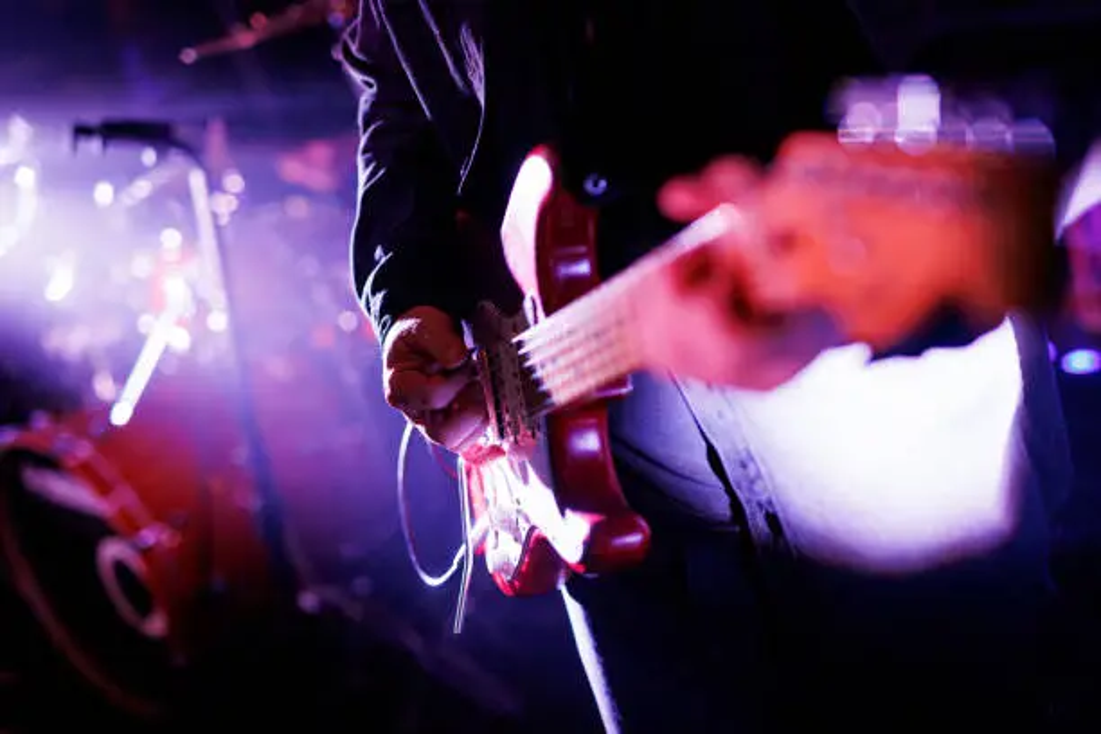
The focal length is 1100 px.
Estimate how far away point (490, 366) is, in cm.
97.9
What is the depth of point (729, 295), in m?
0.637
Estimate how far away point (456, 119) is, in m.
1.031
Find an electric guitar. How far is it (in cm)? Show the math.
Position in the image: (594, 322)
Endpoints: (459, 463), (1042, 161)
Size in the image = √((1042 − 459)² + (463 − 161)²) = 657 px
Actual size ≈ 44.1 cm
Depth = focal length × actual size ÷ size in the image = 1100 × 44.1 ÷ 657 = 73.8 cm
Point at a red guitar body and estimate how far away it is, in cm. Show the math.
Position in the image: (576, 425)
Endpoints: (544, 148), (576, 569)
Size in the image = √((576 − 544)² + (569 − 148)²) = 422 px
Actual size ≈ 31.9 cm
Depth = focal length × actual size ÷ size in the image = 1100 × 31.9 ÷ 422 = 83.2 cm
